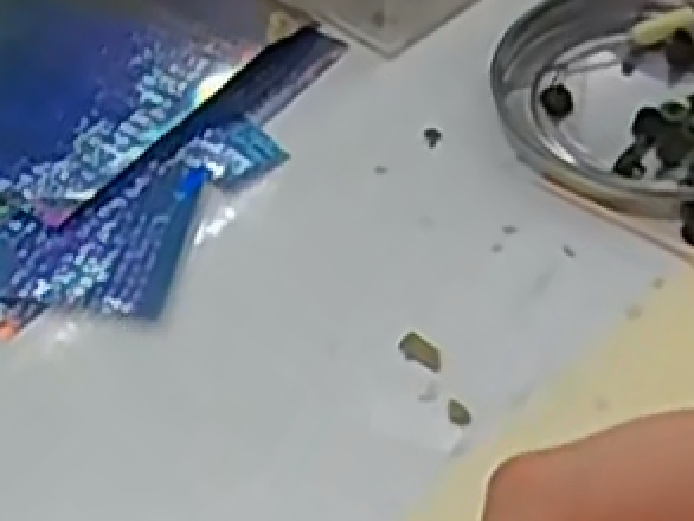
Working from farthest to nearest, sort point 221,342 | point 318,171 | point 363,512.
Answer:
point 318,171, point 221,342, point 363,512

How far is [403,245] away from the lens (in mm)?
336

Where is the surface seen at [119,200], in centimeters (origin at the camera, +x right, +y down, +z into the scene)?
(-5.4, -1.4, 34.3)

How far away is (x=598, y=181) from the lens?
344 mm

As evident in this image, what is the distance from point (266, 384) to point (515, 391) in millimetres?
51

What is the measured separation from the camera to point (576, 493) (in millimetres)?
166

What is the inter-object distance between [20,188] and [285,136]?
0.066m

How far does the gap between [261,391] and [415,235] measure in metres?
0.057

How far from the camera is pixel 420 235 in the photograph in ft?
1.110

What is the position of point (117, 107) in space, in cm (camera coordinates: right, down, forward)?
(-5.7, -3.8, 36.2)

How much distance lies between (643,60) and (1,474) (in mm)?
195

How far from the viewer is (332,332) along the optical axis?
317 mm

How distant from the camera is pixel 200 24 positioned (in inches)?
15.33

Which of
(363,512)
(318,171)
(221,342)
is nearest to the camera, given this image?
(363,512)

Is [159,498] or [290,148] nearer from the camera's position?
[159,498]

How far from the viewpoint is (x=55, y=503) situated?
28.6 cm

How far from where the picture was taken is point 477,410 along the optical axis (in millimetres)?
302

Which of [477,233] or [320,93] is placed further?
[320,93]

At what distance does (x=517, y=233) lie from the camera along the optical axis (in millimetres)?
336

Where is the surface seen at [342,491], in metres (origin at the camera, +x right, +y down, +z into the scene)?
(-0.001, 0.045, 0.289)

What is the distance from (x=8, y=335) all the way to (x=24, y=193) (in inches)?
1.56

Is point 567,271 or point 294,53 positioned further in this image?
point 294,53

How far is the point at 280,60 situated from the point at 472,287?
0.090m
